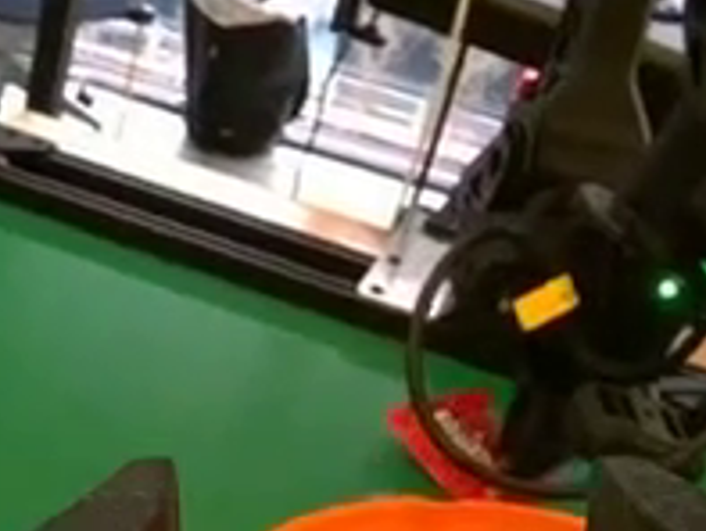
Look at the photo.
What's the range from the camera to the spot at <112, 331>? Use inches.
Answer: 24.3
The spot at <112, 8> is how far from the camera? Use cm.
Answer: 249.4
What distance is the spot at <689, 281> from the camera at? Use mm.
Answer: 492
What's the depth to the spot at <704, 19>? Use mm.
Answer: 494
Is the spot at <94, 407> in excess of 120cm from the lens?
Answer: No
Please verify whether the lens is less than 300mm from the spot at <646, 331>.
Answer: No
